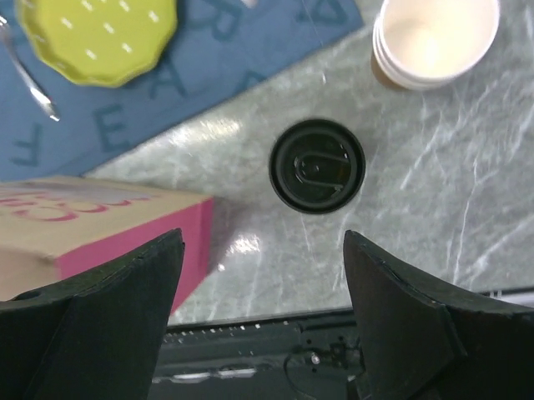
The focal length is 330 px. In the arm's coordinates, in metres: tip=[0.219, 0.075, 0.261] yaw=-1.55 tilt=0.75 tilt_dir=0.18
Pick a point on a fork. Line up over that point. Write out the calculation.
Fork: pixel (45, 103)
Where the gripper would land: (293, 196)
Offset right in the picture ≈ -0.329 m
Offset up in the picture ≈ 0.104 m
Picture right, in the arm's axes = (cos(yaw), sin(yaw)) = (cos(-1.55), sin(-1.55)) = (0.021, -1.000)
Picture up, in the arm's axes = (-sin(yaw), cos(yaw)) = (1.000, 0.021)
Move = offset right · picture right + offset up · picture up = -0.329 · (0.021, -1.000) + 0.104 · (1.000, 0.021) = (0.097, 0.331) m
Target = tip + move = (0.219, 0.075) + (0.097, 0.331) = (0.316, 0.406) m
Distance to move = √(0.097² + 0.331²) = 0.345 m
Already lined up (within 0.02 m)? 0.345 ≥ 0.02, so no
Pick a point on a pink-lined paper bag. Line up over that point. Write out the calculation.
Pink-lined paper bag: pixel (65, 225)
Where the gripper would land: (293, 196)
Offset right in the picture ≈ -0.125 m
Offset up in the picture ≈ -0.004 m
Picture right, in the arm's axes = (cos(yaw), sin(yaw)) = (cos(-1.55), sin(-1.55)) = (0.021, -1.000)
Picture up, in the arm's axes = (-sin(yaw), cos(yaw)) = (1.000, 0.021)
Move = offset right · picture right + offset up · picture up = -0.125 · (0.021, -1.000) + (-0.004) · (1.000, 0.021) = (-0.007, 0.125) m
Target = tip + move = (0.219, 0.075) + (-0.007, 0.125) = (0.212, 0.200) m
Distance to move = √((-0.007)² + 0.125²) = 0.125 m
Already lined up (within 0.02 m)? 0.125 ≥ 0.02, so no
